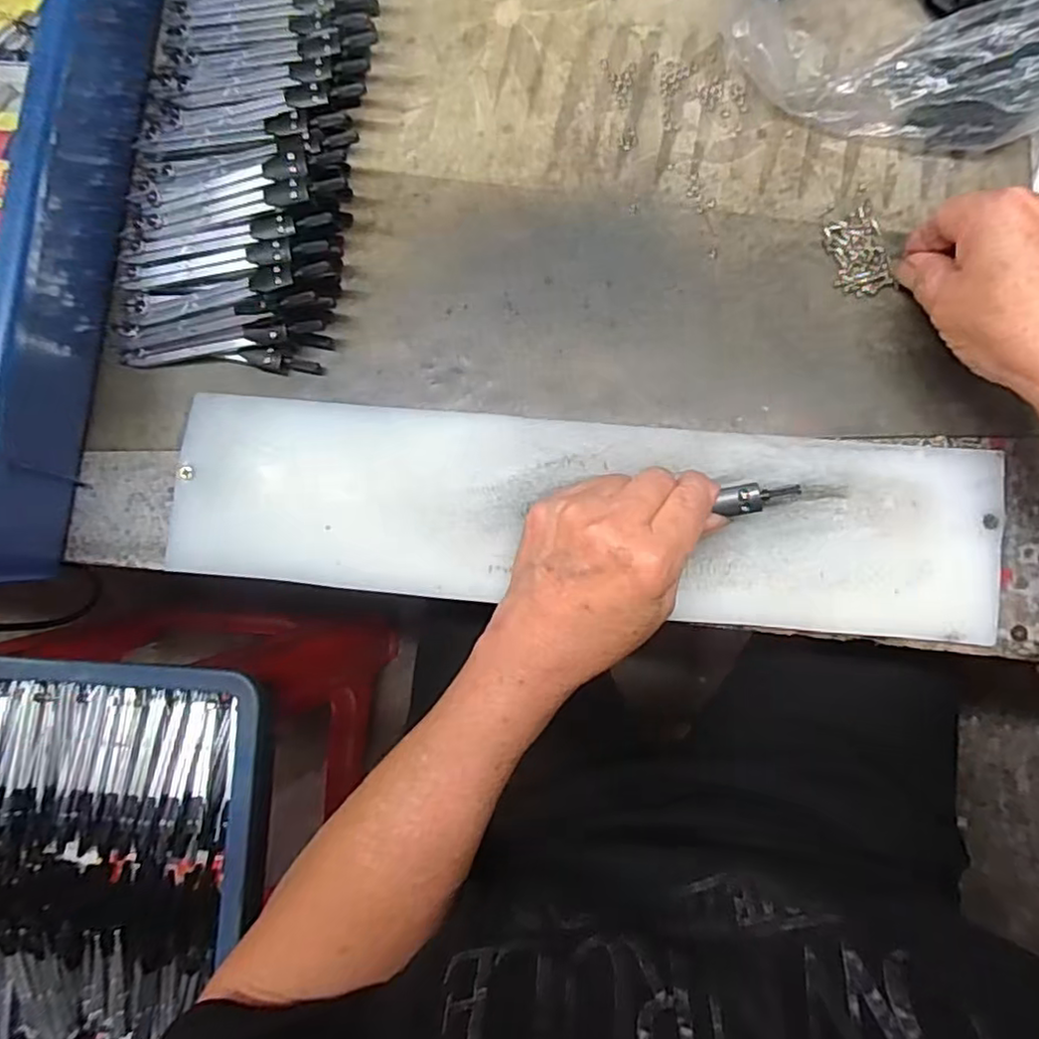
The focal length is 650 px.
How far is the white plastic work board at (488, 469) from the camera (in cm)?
32.4
